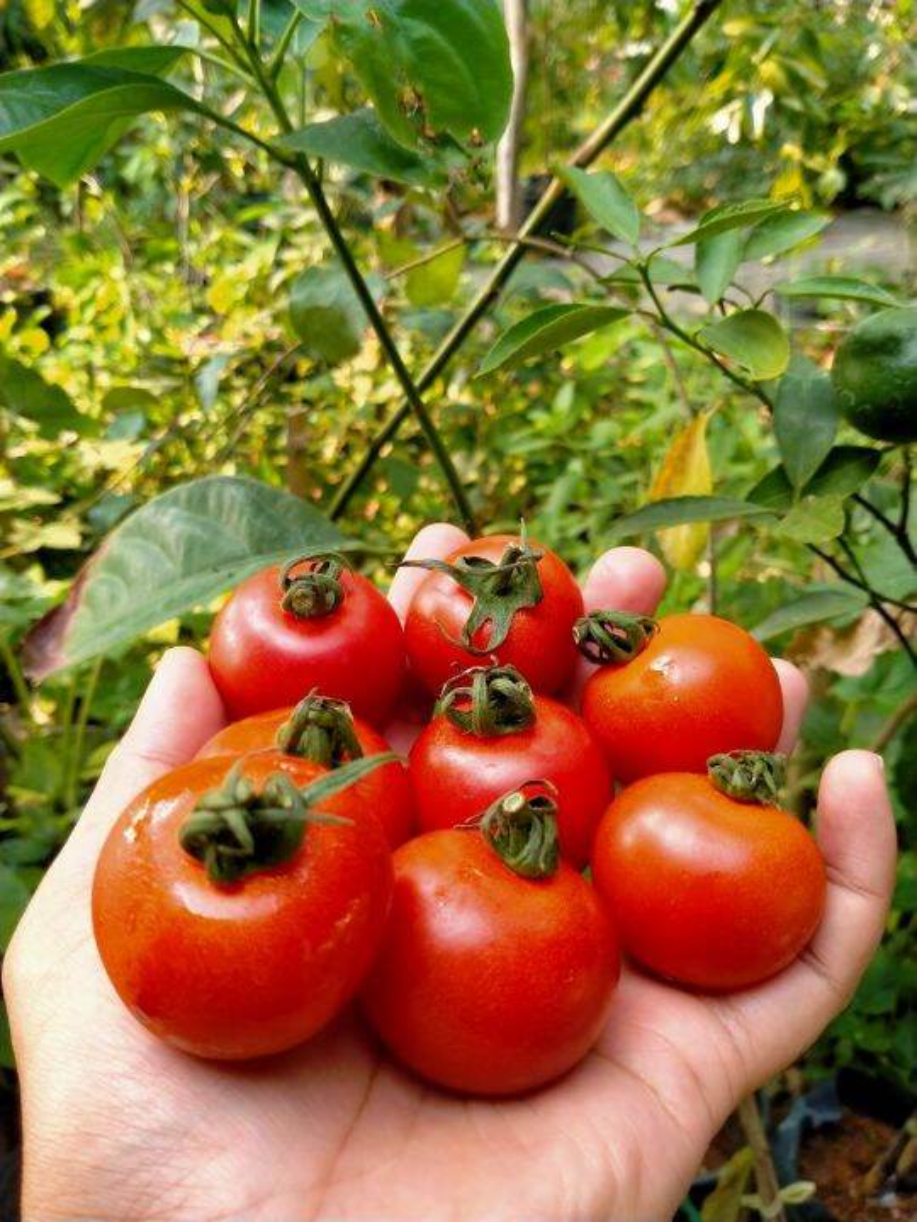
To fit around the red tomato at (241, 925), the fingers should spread 4.8 centimeters.
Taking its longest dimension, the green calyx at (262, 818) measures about 3.7 centimeters.
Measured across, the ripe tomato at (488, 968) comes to 4.6 centimeters.
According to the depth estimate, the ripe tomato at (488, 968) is 27.5 centimeters from the camera.
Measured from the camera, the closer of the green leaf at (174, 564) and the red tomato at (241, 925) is the red tomato.
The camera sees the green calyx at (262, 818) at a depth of 24.8 centimeters.
